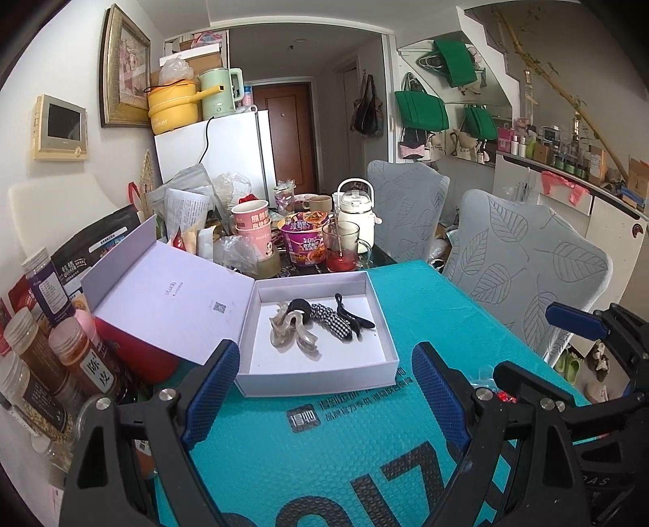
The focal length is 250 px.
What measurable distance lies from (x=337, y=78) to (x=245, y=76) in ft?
4.090

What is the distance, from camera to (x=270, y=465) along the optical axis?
0.231 m

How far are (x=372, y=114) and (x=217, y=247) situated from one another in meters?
2.049

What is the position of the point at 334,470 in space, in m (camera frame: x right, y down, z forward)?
(0.014, 0.229, 0.223)

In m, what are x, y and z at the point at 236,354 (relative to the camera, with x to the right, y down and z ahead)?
(-0.041, 0.038, 0.108)

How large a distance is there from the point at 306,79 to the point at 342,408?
13.241ft

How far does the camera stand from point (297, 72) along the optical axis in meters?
2.649

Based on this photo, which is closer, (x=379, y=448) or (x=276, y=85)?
(x=379, y=448)

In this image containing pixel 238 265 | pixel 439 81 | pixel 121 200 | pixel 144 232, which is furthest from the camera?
pixel 439 81

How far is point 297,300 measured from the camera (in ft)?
1.420

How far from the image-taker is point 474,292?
0.541m

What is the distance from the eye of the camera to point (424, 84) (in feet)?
5.016

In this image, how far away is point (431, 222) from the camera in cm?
73.7

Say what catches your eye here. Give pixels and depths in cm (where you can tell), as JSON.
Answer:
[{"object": "open lavender box", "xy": [321, 381], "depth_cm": 30.3}, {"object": "noodle bowl", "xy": [308, 241], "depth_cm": 58.7}, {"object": "glass", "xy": [345, 251]}, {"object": "white kettle", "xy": [357, 215], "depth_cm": 60.1}, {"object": "checked clip", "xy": [335, 320], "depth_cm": 40.9}, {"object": "red container", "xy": [134, 353], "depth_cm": 28.4}]

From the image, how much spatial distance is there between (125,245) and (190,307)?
0.148 meters

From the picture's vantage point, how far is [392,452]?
235 millimetres

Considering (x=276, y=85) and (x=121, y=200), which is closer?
(x=121, y=200)

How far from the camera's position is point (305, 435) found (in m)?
0.267
